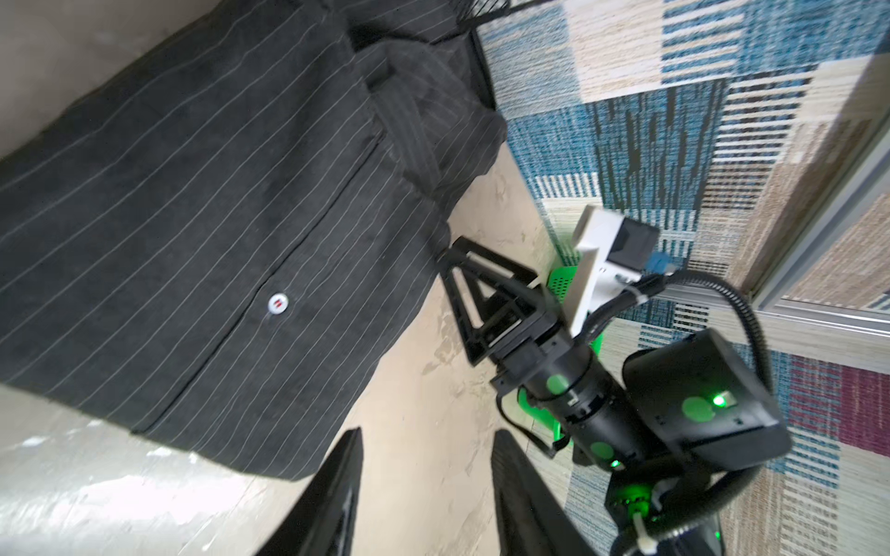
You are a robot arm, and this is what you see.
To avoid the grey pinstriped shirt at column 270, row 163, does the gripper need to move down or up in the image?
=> Down
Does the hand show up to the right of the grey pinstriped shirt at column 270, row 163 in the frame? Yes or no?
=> Yes
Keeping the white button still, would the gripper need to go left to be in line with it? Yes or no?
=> Yes
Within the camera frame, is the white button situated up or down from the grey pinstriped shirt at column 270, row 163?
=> Down
